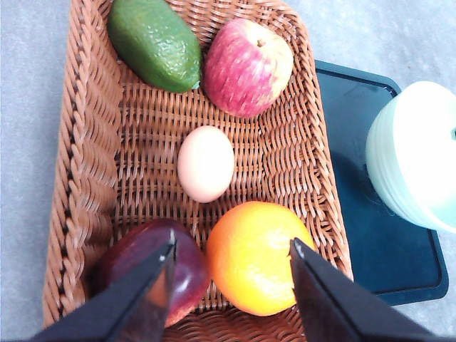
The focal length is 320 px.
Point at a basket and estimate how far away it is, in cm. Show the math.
Position in the image: (124, 127)
Endpoints: (56, 163), (324, 119)
Size in the image = √((324 - 56)² + (163 - 119)²) = 272 px
Physical size ≈ 20.6 cm
Depth = focal length · physical size / size in the image = 320 · 20.6 / 272 = 24.2 cm
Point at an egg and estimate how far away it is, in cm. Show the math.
Position in the image: (206, 154)
Endpoints: (205, 125), (205, 202)
Size in the image = 202 - 125 = 77 px
Physical size ≈ 6.0 cm
Depth = focal length · physical size / size in the image = 320 · 6.0 / 77 = 24.9 cm
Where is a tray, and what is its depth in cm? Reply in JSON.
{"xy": [397, 263], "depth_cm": 34.5}
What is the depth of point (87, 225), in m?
0.19
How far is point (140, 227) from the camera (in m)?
0.20
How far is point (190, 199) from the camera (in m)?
0.26
